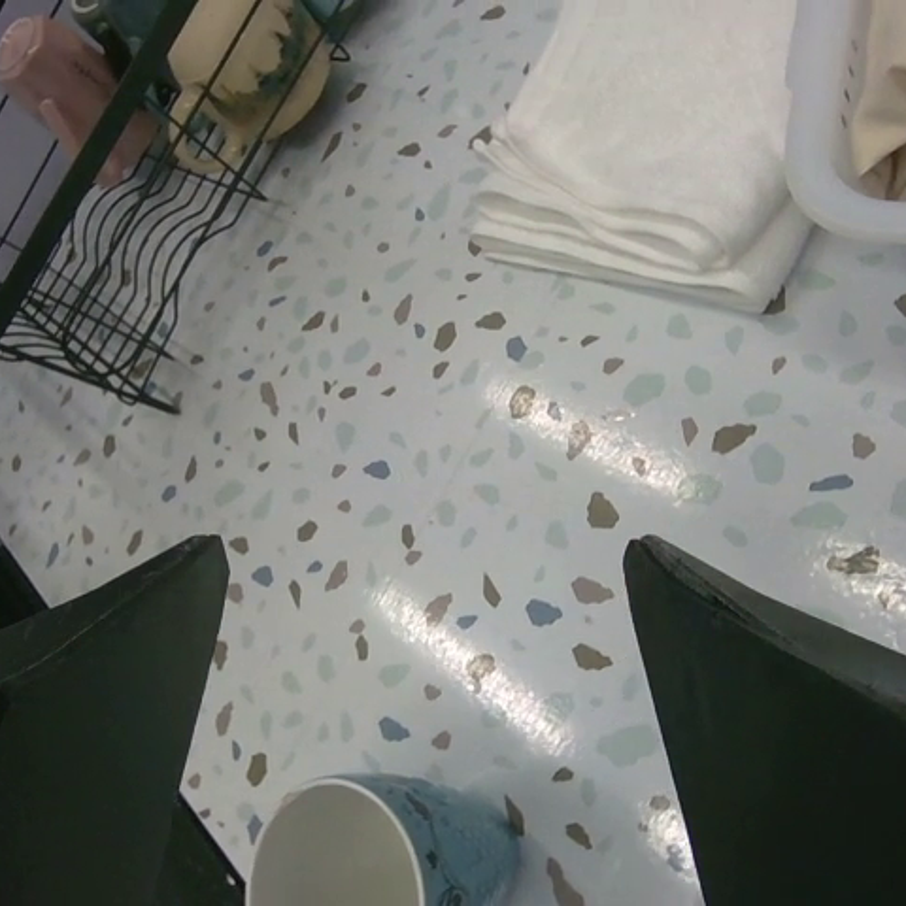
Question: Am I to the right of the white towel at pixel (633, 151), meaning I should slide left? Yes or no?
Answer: no

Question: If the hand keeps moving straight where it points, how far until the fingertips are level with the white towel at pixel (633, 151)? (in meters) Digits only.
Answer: 0.276

